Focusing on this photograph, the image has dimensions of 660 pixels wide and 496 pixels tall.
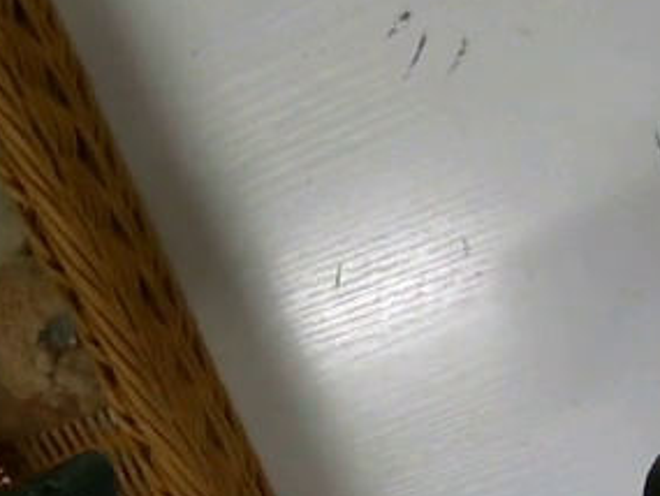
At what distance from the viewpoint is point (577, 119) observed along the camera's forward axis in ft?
0.951

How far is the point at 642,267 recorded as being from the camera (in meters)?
0.286

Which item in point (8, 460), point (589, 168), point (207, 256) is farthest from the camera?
point (8, 460)

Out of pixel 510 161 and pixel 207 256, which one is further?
pixel 207 256

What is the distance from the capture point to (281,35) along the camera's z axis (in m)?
0.321

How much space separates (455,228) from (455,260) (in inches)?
0.43

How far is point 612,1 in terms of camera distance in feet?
0.930

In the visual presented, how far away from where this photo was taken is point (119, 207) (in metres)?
0.328

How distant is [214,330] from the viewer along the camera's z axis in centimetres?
34.0

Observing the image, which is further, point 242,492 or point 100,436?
point 100,436

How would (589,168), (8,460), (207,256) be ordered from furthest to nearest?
(8,460), (207,256), (589,168)

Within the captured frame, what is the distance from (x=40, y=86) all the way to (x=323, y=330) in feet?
0.410

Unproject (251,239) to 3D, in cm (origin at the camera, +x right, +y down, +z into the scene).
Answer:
(-2.8, -0.2, 33.2)

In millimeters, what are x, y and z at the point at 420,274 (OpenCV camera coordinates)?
(31, 9, 312)

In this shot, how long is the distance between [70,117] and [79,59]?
0.032 meters

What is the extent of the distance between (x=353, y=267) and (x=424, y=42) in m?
0.079

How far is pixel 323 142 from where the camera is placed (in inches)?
12.59

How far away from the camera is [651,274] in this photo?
0.285 meters

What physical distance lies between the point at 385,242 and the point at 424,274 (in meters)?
0.018

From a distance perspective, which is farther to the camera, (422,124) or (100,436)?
(100,436)

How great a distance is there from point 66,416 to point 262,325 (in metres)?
0.078

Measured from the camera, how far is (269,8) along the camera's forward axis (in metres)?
0.322

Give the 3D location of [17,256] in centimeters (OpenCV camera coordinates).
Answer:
(-10.9, 0.4, 33.2)
